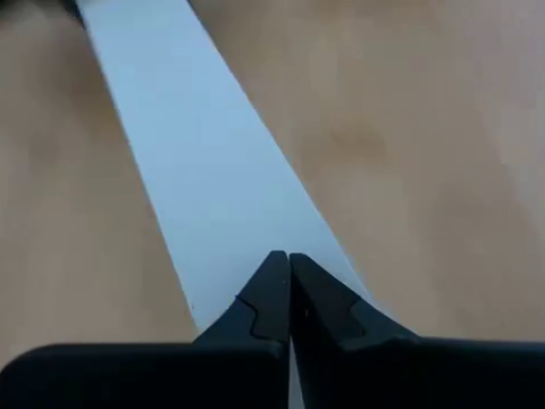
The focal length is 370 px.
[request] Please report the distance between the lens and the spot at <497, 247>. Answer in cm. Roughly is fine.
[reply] 15 cm
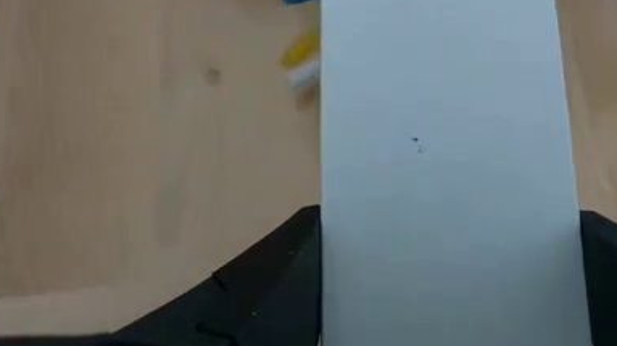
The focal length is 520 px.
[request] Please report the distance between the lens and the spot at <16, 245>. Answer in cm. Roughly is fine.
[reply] 16 cm
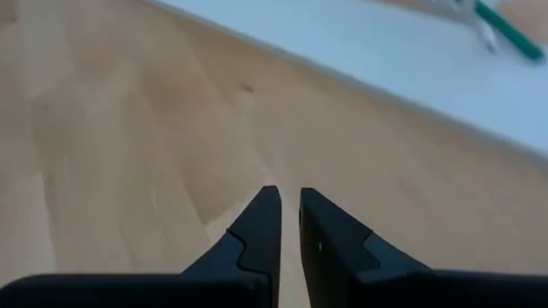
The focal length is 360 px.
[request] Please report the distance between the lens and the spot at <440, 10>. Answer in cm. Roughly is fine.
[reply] 20 cm
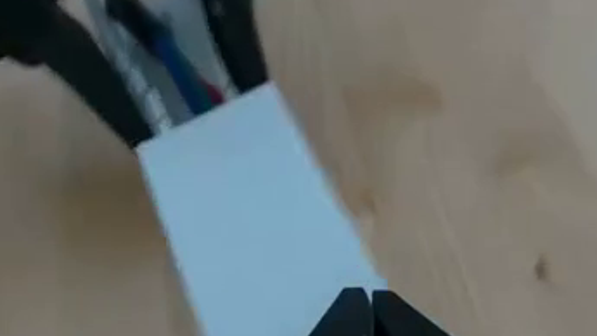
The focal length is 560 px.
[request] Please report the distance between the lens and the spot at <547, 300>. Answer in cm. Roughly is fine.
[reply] 20 cm
